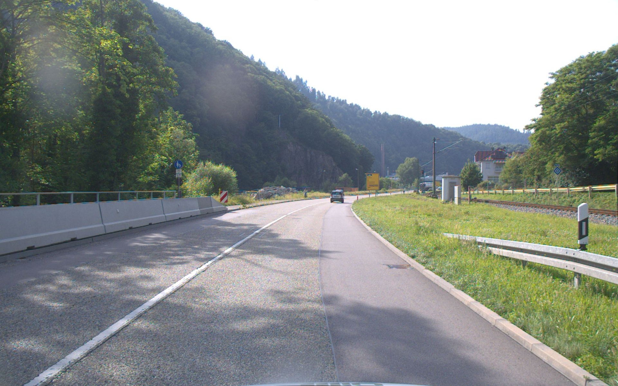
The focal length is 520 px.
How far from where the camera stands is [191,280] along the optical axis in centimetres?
885

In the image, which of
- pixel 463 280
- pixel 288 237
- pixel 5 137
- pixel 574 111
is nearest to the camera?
pixel 463 280

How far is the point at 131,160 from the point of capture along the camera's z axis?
109ft

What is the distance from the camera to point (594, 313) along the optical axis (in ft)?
18.9

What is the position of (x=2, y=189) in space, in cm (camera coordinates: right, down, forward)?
(-1139, -1, 1901)

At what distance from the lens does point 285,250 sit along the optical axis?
1355 centimetres

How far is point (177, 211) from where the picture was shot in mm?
23164

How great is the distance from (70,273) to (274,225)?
45.4ft

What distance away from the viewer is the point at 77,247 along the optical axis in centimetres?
1331

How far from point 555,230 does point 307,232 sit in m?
8.33

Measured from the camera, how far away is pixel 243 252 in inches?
506

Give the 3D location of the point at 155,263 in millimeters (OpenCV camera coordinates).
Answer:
(-3231, 1444, 10627)

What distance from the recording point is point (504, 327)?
19.3ft

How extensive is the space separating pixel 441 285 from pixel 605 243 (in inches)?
233

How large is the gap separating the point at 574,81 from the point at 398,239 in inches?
1624

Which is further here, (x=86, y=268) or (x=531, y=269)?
(x=86, y=268)

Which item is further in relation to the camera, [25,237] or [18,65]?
[18,65]

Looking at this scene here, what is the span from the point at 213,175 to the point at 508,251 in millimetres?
43903

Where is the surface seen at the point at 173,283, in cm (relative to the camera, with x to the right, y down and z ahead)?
(-231, 146, 856)

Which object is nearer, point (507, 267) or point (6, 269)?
point (507, 267)

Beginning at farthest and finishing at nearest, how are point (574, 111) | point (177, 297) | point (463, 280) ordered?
point (574, 111)
point (463, 280)
point (177, 297)

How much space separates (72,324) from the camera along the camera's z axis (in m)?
5.88

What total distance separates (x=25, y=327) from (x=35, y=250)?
21.7 ft
